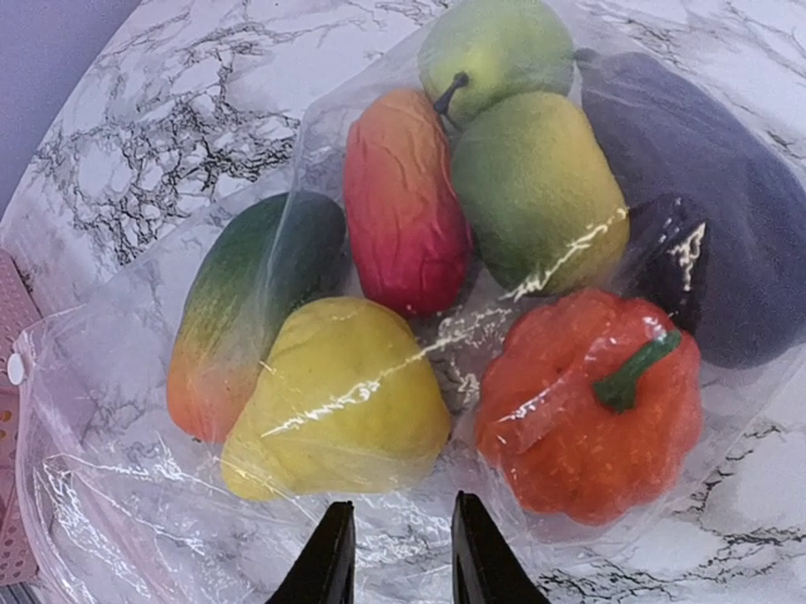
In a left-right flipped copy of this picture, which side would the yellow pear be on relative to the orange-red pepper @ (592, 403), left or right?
right
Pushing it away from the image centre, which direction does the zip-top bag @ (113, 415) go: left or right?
left
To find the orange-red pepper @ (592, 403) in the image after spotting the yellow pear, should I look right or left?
right
